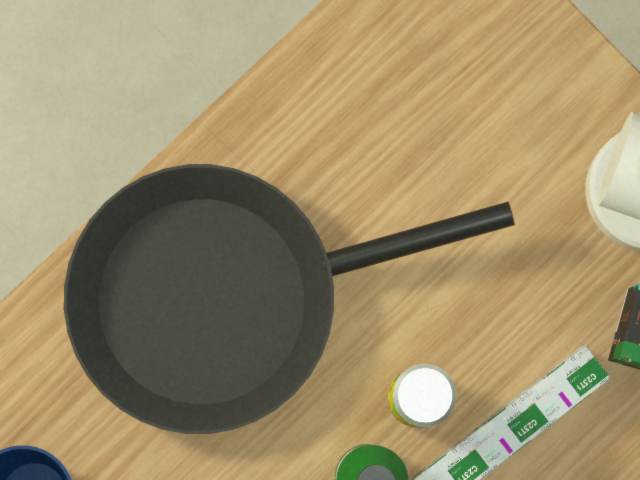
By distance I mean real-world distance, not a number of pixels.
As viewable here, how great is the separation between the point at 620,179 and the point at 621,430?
252 mm

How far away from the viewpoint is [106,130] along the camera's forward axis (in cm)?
250.4

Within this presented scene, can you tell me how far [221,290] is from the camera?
179.8cm

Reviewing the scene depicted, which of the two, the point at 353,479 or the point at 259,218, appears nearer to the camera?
the point at 353,479

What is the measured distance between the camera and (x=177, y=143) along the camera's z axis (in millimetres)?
1815

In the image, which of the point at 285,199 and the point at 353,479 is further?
the point at 285,199

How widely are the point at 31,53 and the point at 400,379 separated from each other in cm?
101.6

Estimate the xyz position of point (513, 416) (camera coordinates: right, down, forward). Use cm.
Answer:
(17.0, 15.5, 174.8)

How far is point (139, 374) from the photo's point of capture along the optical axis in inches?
70.51

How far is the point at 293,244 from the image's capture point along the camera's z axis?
1.794m

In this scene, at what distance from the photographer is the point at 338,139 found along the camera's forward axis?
1816mm

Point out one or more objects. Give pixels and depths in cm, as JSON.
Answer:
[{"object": "box", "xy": [519, 420], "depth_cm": 174.8}, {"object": "pan", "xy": [215, 294], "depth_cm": 179.8}]

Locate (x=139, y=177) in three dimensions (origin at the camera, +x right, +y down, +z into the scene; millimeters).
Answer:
(-165, -57, 1812)

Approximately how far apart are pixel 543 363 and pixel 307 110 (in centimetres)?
31.5

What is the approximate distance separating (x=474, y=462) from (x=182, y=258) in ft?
1.053

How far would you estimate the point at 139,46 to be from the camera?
2514mm

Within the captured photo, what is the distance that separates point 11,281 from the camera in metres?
2.485
